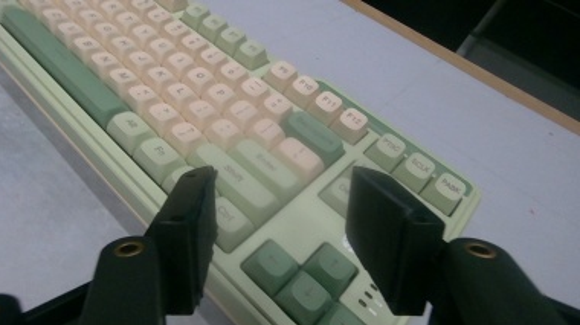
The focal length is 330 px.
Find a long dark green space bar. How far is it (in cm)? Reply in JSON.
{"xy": [58, 61], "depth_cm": 18.8}
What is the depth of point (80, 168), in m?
0.180
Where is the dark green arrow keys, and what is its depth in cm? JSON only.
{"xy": [307, 293], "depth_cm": 13.2}
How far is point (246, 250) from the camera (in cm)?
14.6
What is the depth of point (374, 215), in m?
0.089
